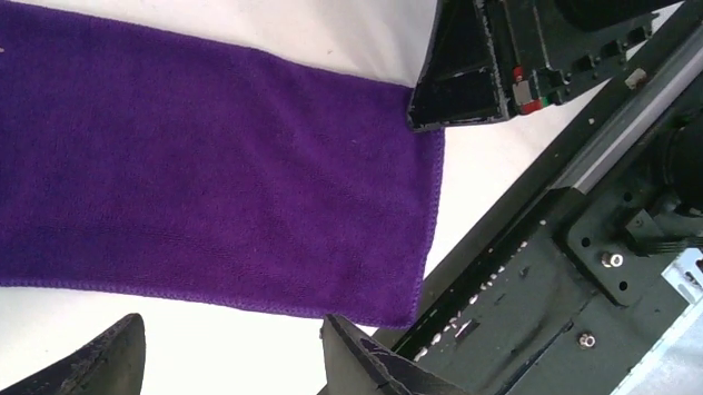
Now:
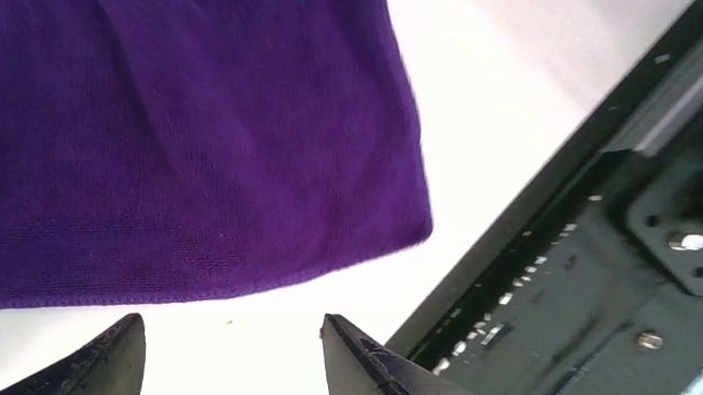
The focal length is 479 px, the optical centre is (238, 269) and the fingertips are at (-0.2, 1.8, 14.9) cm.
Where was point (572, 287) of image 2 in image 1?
[526, 293]
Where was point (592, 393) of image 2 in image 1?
[543, 383]
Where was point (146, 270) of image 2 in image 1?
[185, 272]
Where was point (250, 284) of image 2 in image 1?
[266, 302]
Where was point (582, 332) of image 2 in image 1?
[534, 330]
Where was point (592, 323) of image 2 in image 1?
[542, 323]
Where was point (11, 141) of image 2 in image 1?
[94, 153]
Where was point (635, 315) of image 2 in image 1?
[576, 318]
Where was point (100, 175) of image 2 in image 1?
[160, 190]
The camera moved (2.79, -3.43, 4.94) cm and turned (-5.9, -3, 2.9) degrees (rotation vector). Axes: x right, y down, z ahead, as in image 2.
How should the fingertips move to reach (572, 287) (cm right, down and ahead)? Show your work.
Match in image 1: (526, 293)
Lens distortion: small
Without the rotation = (526, 293) rotated by (5.9, 3, -2.9) degrees = (561, 228)
Shift in y = 228 − 287 = -59 px
Pixels from centre = 228 − 269 = -41 px
Depth = (focal length × move down − pixels from centre × move ahead) ÷ shift = (479 × (-3.43) − (-41) × 4.94) ÷ (-59) = (-1642.97 − (-202.54)) ÷ (-59) = -1440.43 ÷ (-59) = 24.4 cm
Right of the camera ≈ 17.2 cm
Down from the camera ≈ 1.0 cm
Offset = (right, down, depth) − fingertips = (17.2, 1.0, 24.4) − (-0.2, 1.8, 14.9) = (17.4, -0.8, 9.5) cm
Would closing now pinch that exact spot? no
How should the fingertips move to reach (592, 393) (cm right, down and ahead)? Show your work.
Match in image 1: (543, 383)
Lens distortion: small
Without the rotation = (543, 383) rotated by (5.9, 3, -2.9) degrees = (578, 319)
Shift in y = 319 − 393 = -74 px
Pixels from centre = 319 − 269 = 50 px
Depth = (focal length × move down − pixels from centre × move ahead) ÷ shift = (479 × (-3.43) − 50 × 4.94) ÷ (-74) = (-1642.97 − 247) ÷ (-74) = -1889.97 ÷ (-74) = 25.5 cm
Right of the camera ≈ 19.1 cm
Down from the camera ≈ 6.7 cm
Offset = (right, down, depth) − fingertips = (19.1, 6.7, 25.5) − (-0.2, 1.8, 14.9) = (19.3, 4.9, 10.6) cm
Would closing now pinch that exact spot? no
